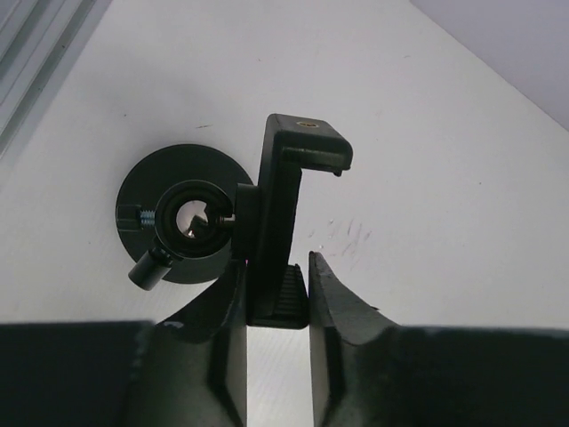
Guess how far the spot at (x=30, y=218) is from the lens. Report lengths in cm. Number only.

25.8

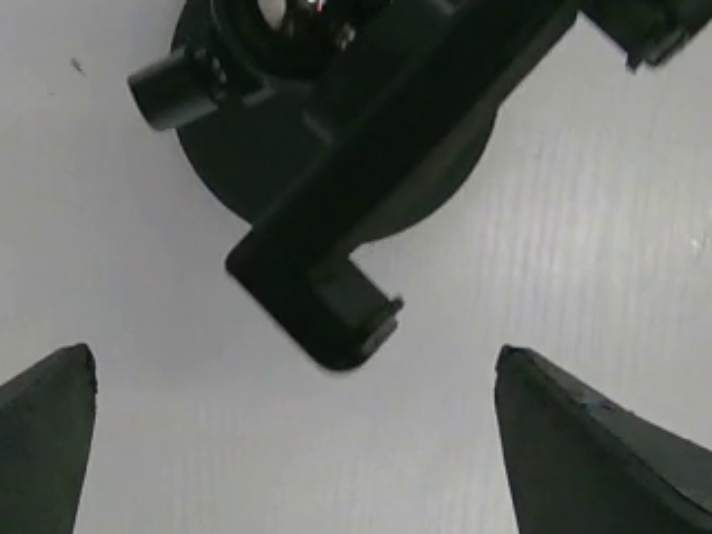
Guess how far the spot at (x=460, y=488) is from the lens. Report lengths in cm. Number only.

31.6

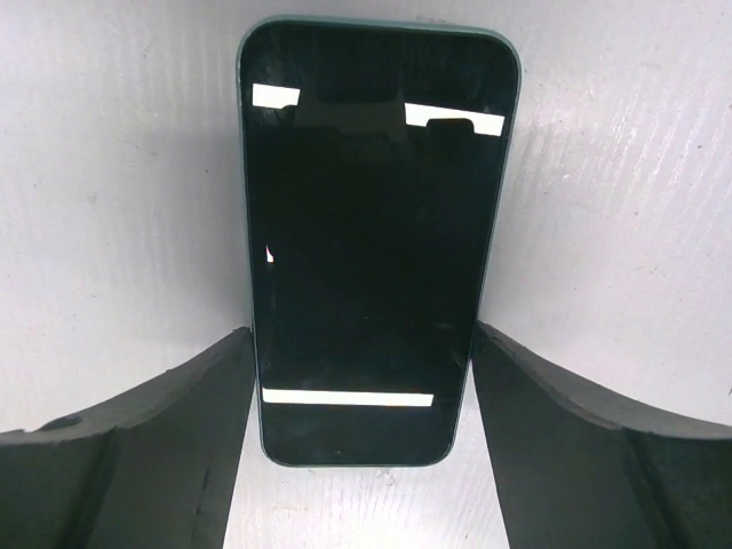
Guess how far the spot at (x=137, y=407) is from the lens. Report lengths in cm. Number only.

8.2

